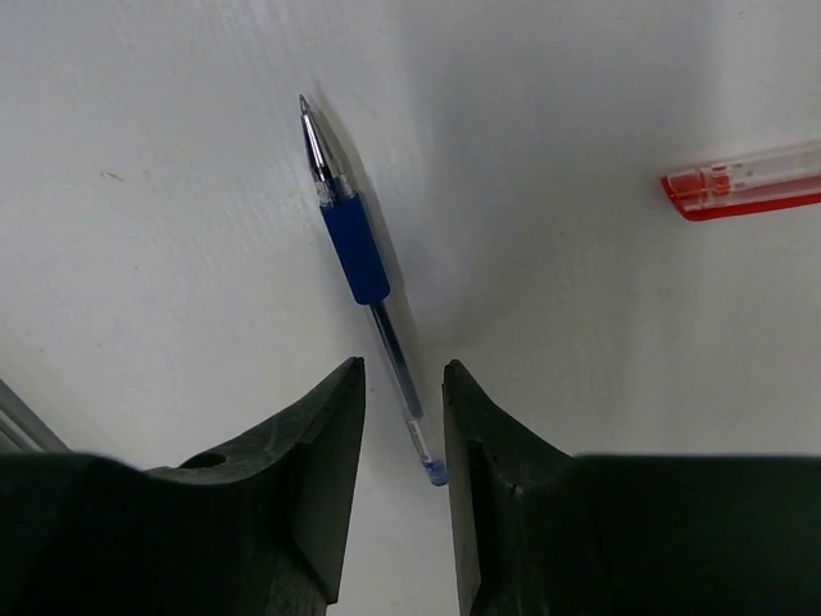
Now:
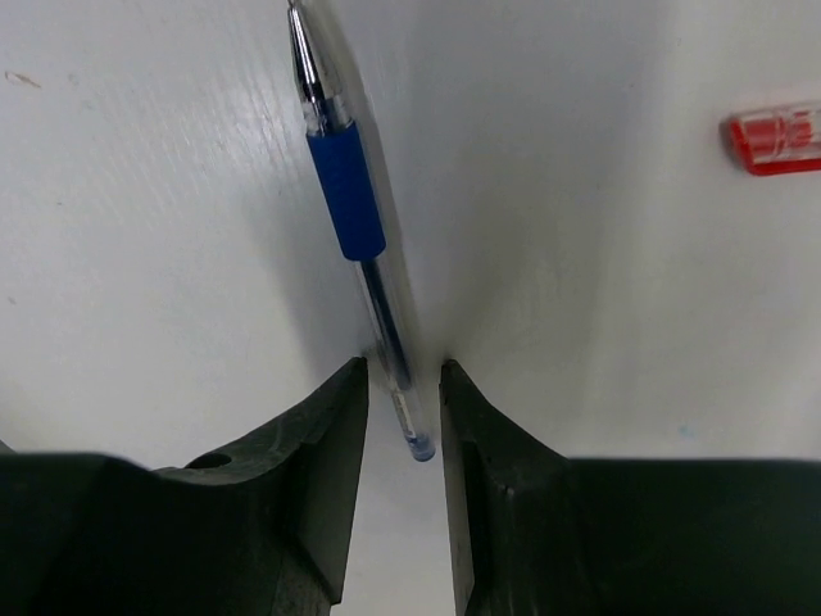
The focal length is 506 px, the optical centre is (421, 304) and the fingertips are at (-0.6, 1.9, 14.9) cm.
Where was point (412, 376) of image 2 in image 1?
[423, 403]
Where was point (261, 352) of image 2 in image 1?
[294, 383]
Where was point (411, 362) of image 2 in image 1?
[420, 389]
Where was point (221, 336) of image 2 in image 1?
[260, 370]
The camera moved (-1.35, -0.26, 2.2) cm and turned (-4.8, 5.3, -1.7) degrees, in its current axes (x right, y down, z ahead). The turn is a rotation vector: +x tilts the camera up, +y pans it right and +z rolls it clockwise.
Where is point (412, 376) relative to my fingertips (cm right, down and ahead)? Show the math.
In image 1: (423, 403)
Lens distortion: small
Without the rotation = (423, 403) rotated by (4.8, -5.3, 1.7) degrees = (374, 359)
Disparity in x = 374 - 412 = -38 px
Pixels from centre = 374 - 421 = -47 px
Depth = (focal length * move right - pixels from centre * move ahead) / disparity = (506 * (-1.35) - (-47) * 2.2) / (-38) = (-683.1 - (-103.4)) / (-38) = -579.7 / (-38) = 15.3 cm
Right of the camera = (x - centre x) * depth / focal length = (412 - 421) * 15.3 / 506 = -0.3 cm
Down from the camera = (y - centre y) * depth / focal length = (376 - 304) * 15.3 / 506 = 2.2 cm
From the fingertips = (right, down, depth) - fingertips = (-0.3, 2.2, 15.3) - (-0.6, 1.9, 14.9) = (0.3, 0.3, 0.4) cm
Between the fingers? yes
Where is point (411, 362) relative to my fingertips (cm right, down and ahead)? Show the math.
In image 1: (420, 389)
Lens distortion: small
Without the rotation = (420, 389) rotated by (4.8, -5.3, 1.7) degrees = (371, 345)
Disparity in x = 371 - 411 = -40 px
Pixels from centre = 371 - 421 = -50 px
Depth = (focal length * move right - pixels from centre * move ahead) / disparity = (506 * (-1.35) - (-50) * 2.2) / (-40) = (-683.1 - (-110)) / (-40) = -573.1 / (-40) = 14.3 cm
Right of the camera = (x - centre x) * depth / focal length = (411 - 421) * 14.3 / 506 = -0.3 cm
Down from the camera = (y - centre y) * depth / focal length = (362 - 304) * 14.3 / 506 = 1.6 cm
From the fingertips = (right, down, depth) - fingertips = (-0.3, 1.6, 14.3) - (-0.6, 1.9, 14.9) = (0.3, -0.3, -0.6) cm
Between the fingers? yes
